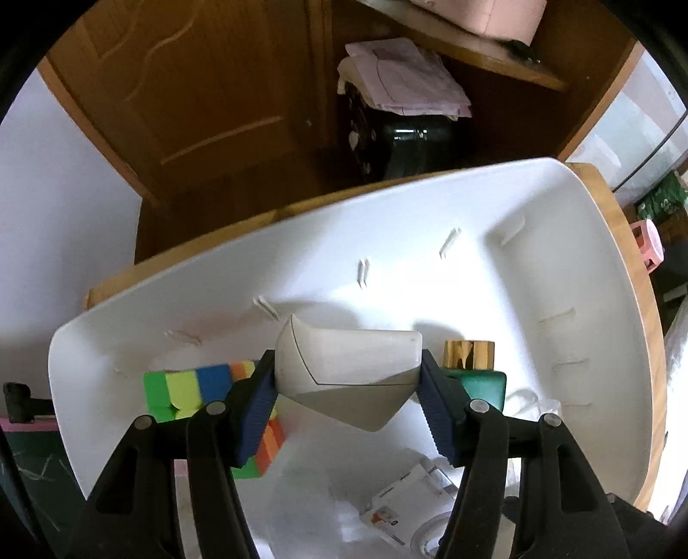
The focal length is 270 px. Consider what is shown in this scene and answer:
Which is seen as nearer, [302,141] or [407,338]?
[407,338]

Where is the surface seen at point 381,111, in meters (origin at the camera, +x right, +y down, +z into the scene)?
(0.090, -0.430, 0.539)

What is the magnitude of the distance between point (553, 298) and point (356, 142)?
2.582 feet

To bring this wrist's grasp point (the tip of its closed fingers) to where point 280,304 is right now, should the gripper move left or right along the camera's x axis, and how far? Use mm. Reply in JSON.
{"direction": "left", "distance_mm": 37}

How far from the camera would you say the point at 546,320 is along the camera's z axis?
15.0 cm

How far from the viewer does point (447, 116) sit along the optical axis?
54.5 centimetres

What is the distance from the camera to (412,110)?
0.501 meters

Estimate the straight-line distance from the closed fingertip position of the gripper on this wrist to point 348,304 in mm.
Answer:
41

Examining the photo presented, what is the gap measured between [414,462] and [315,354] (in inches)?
4.27

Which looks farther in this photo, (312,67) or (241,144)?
(241,144)

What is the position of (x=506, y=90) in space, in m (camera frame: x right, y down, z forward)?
(0.365, -0.442, 0.384)

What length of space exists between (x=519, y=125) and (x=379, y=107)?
32.3 cm

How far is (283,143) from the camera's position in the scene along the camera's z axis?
37.52 inches

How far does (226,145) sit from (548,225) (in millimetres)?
1079

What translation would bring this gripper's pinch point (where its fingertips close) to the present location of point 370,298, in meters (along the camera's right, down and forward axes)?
(0.017, -0.028, 0.034)

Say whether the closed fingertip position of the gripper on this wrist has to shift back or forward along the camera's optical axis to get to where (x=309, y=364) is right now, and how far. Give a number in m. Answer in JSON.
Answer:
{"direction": "back", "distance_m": 0.034}

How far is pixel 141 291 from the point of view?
8.1cm

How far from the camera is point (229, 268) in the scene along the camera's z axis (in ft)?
0.310

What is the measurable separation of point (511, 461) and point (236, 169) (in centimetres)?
123.2

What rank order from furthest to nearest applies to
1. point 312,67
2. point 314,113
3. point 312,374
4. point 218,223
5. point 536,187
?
1. point 218,223
2. point 314,113
3. point 312,67
4. point 536,187
5. point 312,374

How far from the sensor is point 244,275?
0.341ft

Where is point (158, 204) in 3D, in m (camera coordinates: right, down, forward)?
(-0.869, -0.390, 0.966)

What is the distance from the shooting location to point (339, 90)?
72.6 cm

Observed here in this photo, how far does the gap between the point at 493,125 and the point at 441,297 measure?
0.595 meters

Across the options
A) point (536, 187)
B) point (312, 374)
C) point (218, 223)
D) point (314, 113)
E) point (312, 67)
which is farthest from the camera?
point (218, 223)

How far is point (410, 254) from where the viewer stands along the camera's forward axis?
155 millimetres

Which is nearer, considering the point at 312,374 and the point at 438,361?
the point at 312,374
